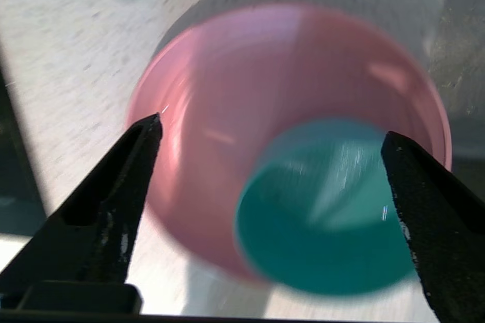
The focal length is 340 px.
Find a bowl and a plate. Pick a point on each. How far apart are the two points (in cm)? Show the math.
Bowl: pixel (322, 215), depth ≈ 22.9 cm
Plate: pixel (219, 112), depth ≈ 21.4 cm
Gap across the image ≈ 9.7 cm
Depth gap = 22.9 - 21.4 = 1.5 cm
Straight-line distance = √(gap across the image² + depth gap²) = √(9.7² + 1.5²) = 9.8 cm
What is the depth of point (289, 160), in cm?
21.3
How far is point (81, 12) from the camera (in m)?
0.199
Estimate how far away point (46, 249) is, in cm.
7.8
